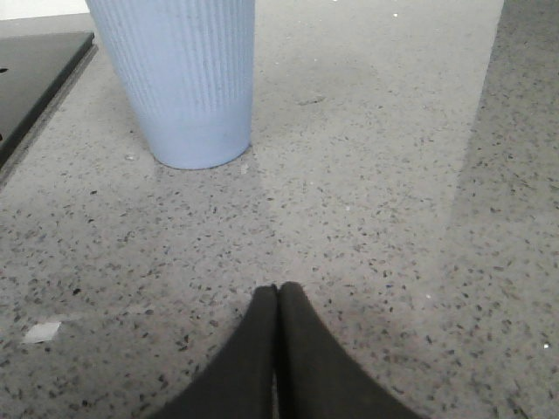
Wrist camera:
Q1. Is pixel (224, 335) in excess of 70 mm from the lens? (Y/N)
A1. Y.

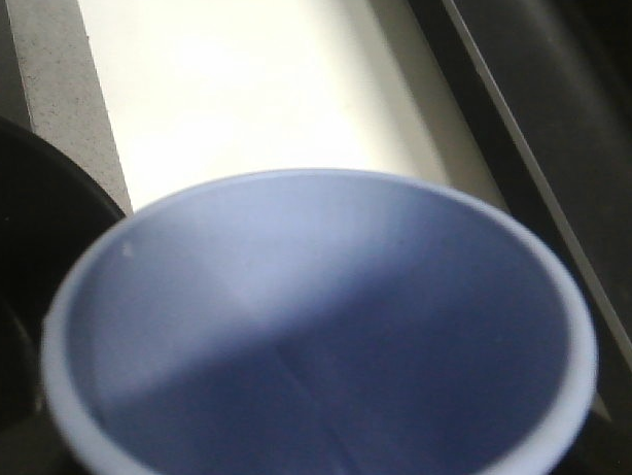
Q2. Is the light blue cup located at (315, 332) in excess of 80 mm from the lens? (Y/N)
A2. Y.

